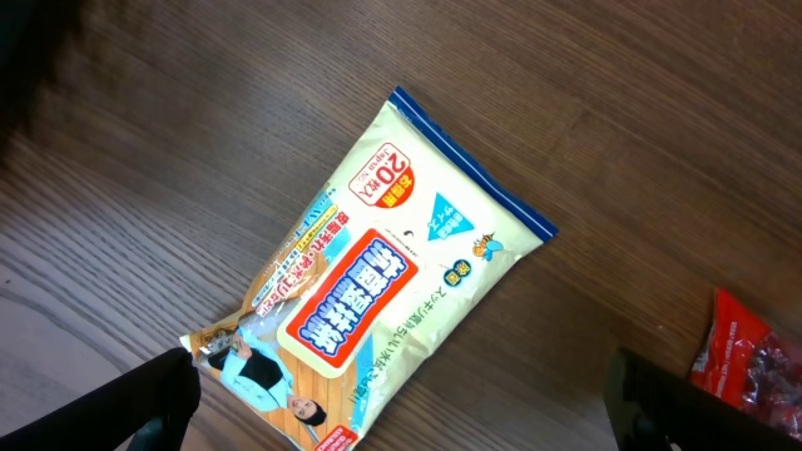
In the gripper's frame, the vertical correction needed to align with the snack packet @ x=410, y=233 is 0.044 m down.
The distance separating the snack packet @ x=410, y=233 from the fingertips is 0.163 m.
